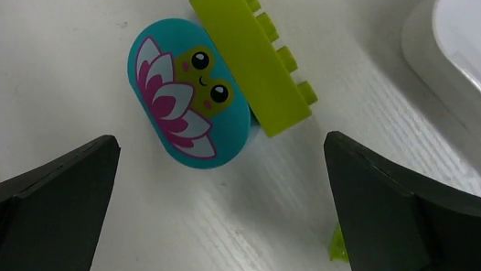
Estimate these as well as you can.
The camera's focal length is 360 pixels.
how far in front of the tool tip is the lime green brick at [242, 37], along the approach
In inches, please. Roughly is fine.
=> Roughly 1 inch.
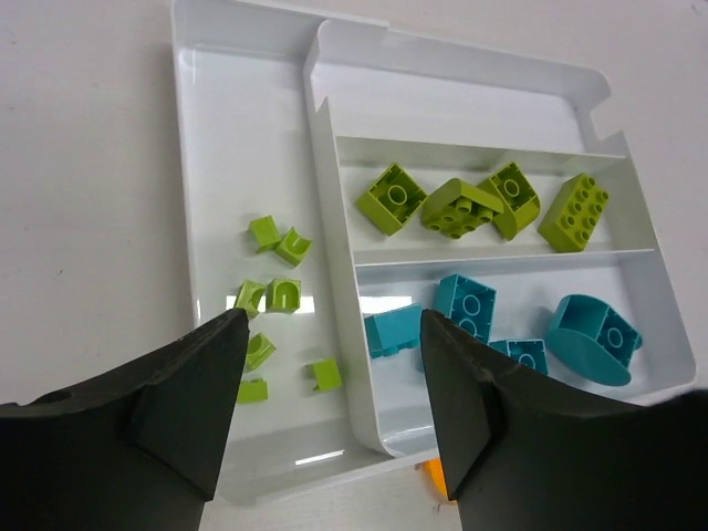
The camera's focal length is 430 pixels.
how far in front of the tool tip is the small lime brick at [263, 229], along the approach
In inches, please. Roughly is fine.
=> Roughly 4 inches.
